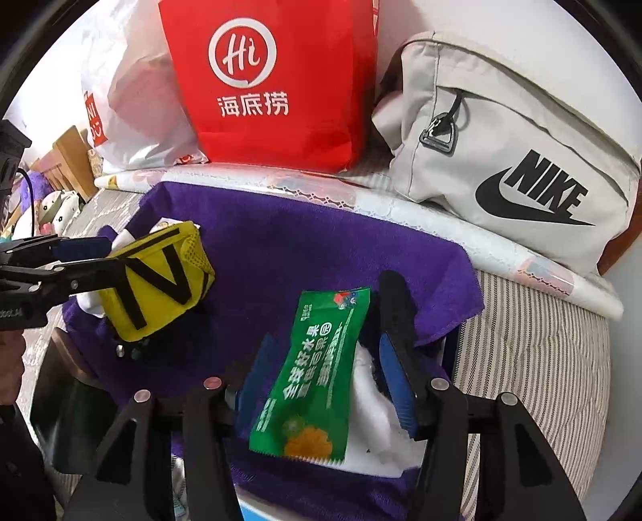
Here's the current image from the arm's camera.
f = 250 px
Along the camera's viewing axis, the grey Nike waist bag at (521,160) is 14 centimetres out.
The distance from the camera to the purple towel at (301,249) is 21 centimetres.
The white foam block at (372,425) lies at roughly 10 centimetres from the camera.
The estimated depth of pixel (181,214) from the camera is 23 centimetres.
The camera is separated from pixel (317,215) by 20 centimetres.
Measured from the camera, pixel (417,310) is 17 centimetres away.
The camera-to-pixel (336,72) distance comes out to 17 centimetres.
